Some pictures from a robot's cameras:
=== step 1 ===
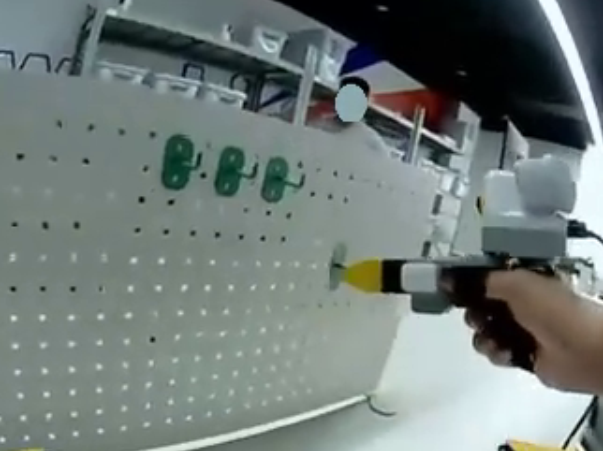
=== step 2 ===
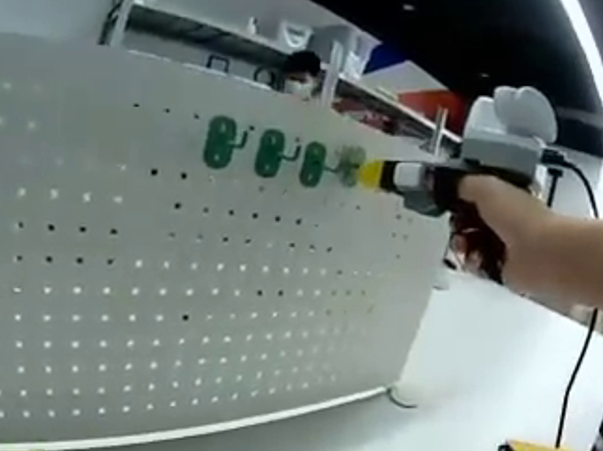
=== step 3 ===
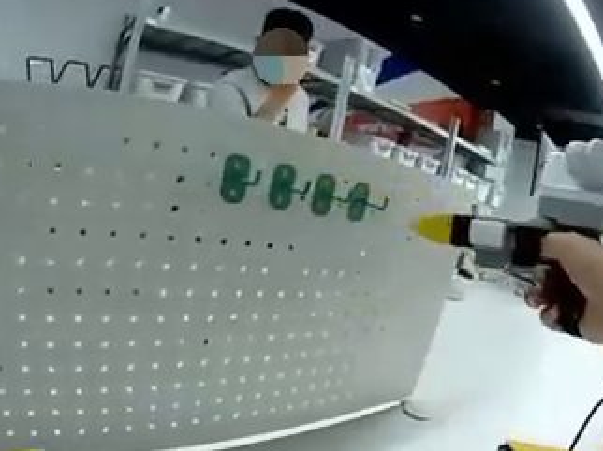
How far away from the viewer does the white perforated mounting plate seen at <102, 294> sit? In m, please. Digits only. 0.31
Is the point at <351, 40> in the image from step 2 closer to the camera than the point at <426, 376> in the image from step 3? No
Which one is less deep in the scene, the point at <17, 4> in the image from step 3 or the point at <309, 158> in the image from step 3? point at <309, 158> in the image from step 3
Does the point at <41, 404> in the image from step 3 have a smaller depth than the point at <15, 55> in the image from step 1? Yes
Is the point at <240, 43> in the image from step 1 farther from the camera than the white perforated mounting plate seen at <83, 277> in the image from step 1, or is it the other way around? point at <240, 43> in the image from step 1
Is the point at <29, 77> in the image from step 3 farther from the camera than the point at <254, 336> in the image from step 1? Yes
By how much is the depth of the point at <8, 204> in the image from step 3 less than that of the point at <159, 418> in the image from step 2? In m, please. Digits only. 0.11
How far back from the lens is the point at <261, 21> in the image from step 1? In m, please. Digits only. 3.10
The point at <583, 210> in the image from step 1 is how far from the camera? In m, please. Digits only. 4.42
